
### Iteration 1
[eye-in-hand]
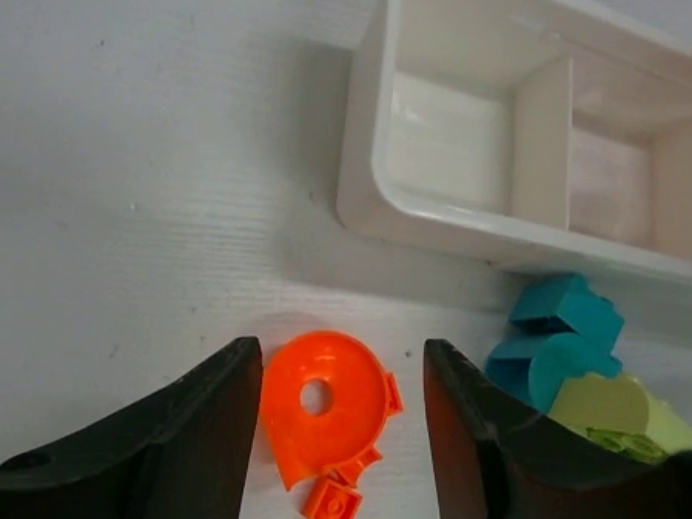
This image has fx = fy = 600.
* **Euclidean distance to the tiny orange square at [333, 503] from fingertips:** 9.2 cm

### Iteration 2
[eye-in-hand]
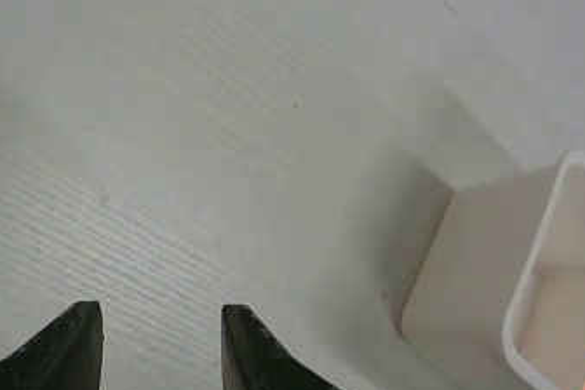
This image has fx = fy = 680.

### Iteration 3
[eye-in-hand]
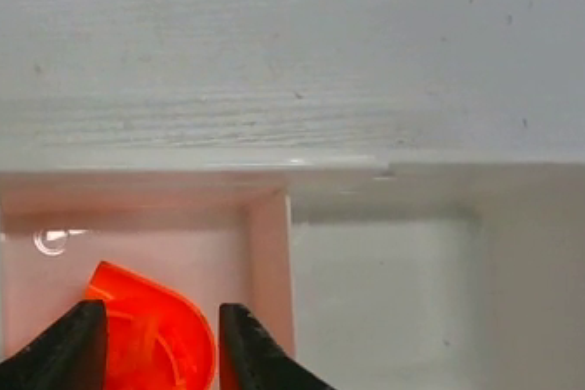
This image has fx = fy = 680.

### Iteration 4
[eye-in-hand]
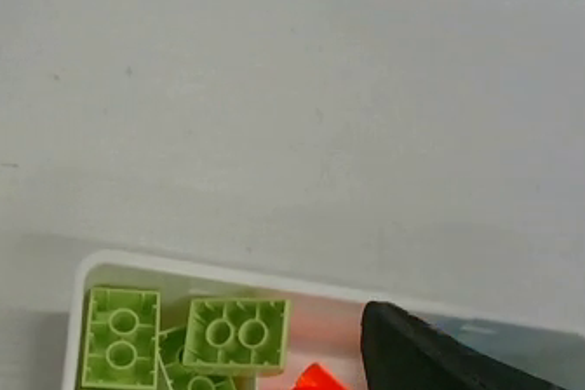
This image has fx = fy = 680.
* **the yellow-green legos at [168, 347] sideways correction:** left 0.8 cm
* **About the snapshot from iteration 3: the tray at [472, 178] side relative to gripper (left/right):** right
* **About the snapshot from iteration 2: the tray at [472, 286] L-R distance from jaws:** right 11.5 cm
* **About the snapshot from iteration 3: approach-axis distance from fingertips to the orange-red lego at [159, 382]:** 1.5 cm
